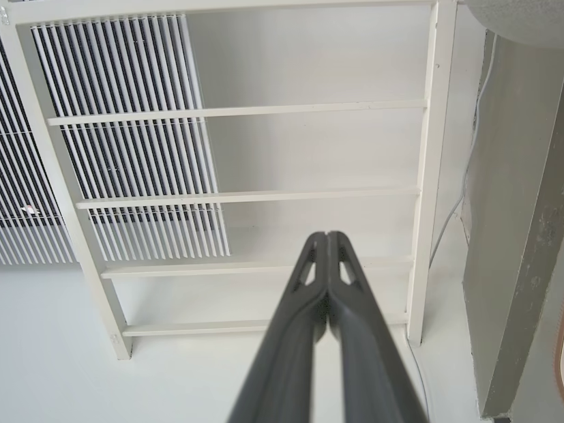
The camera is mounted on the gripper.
point x=428, y=59 depth (from camera) - 647 millimetres
point x=540, y=263 depth (from camera) - 633 millimetres
farther of point x=549, y=146 and point x=21, y=134 - point x=21, y=134
more distant: point x=154, y=304 or point x=548, y=252 - point x=154, y=304
